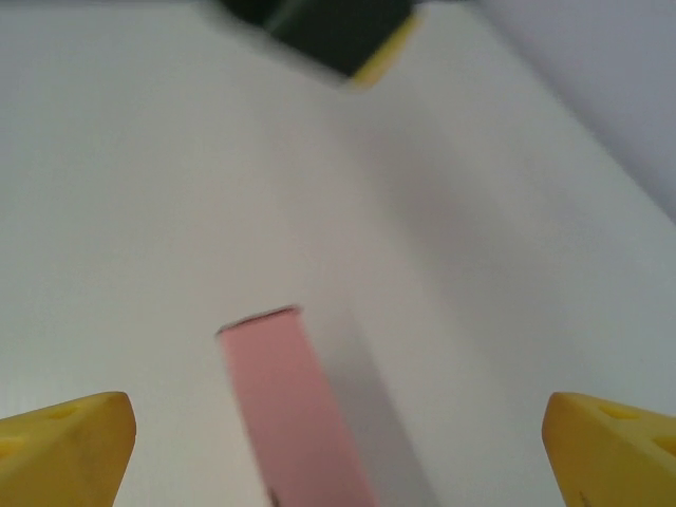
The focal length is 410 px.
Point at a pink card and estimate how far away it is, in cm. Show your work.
Location: (299, 433)
Endpoints: (249, 436), (336, 403)
Size in pixels = sqrt((336 - 249)**2 + (436 - 403)**2) = 93 px
Real size ~ 4.1 cm
Depth = focal length * real size / size in pixels = 410 * 4.1 / 93 = 18.1 cm
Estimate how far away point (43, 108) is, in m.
0.396
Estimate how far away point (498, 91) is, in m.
0.546
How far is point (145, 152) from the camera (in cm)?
38.6
